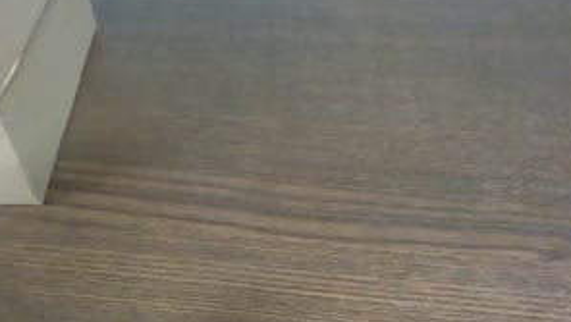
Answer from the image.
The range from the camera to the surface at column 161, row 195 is 10.9 inches.
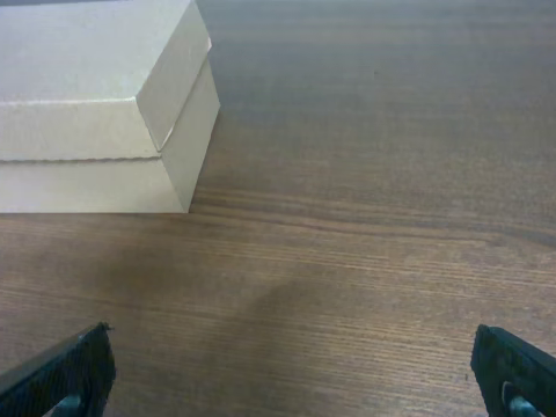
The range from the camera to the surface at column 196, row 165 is 12.1 inches.
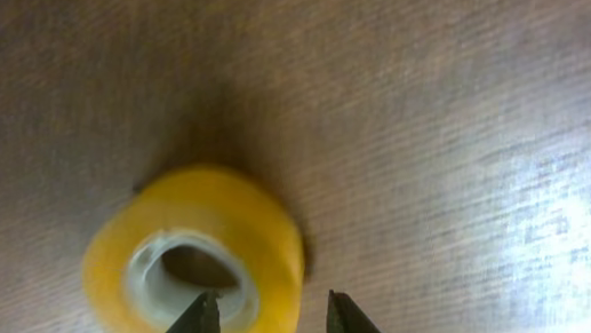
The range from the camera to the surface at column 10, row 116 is 3.8 inches.
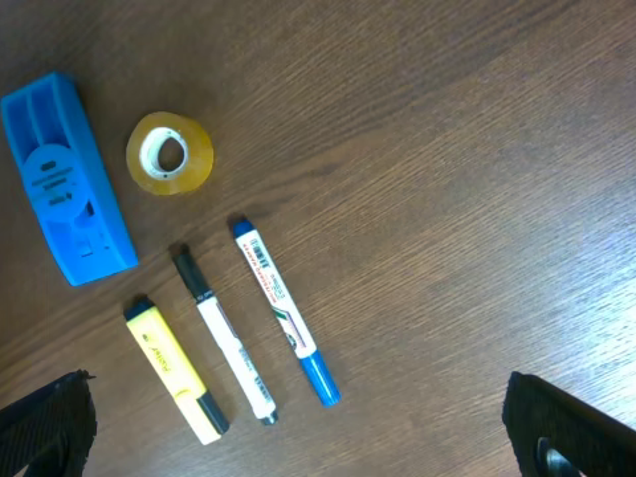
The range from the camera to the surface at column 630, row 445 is 2.5 inches.
